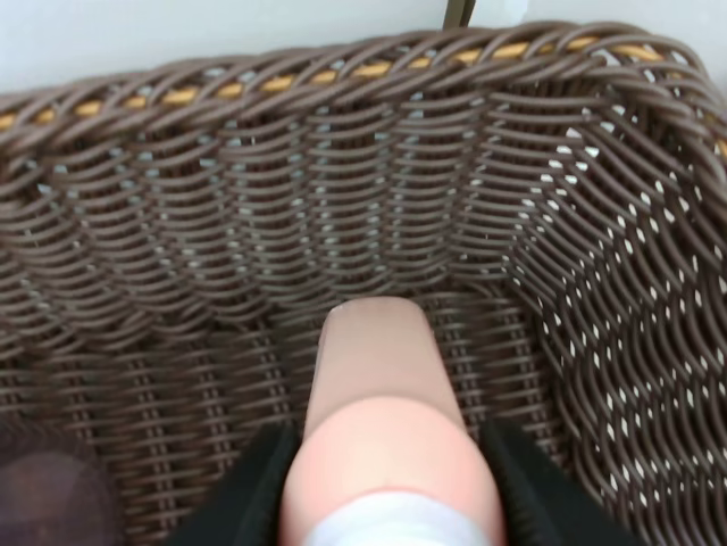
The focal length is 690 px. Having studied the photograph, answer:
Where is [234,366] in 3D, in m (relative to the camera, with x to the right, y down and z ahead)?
(-0.045, 0.030, 0.230)

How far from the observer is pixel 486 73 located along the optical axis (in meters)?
0.17

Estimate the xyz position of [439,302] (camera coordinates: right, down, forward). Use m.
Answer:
(0.025, 0.009, 0.240)

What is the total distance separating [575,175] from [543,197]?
1.3 centimetres

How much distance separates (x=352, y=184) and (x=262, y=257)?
3.9 centimetres

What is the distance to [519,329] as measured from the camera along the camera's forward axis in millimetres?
235

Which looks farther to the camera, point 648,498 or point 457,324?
point 457,324

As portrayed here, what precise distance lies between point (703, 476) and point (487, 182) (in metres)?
0.10

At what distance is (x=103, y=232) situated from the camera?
19.1 cm

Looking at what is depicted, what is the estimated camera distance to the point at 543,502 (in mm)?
91

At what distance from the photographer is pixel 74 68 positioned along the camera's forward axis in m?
0.21

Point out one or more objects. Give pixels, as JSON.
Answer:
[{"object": "pink bottle", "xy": [385, 422]}]

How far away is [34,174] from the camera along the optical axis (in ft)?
0.55

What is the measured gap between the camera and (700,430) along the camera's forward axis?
17.5cm

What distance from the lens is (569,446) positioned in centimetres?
22.4

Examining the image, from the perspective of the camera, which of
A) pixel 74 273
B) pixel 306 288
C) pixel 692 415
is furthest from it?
pixel 306 288

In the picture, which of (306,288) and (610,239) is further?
(306,288)

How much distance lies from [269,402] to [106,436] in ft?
0.17
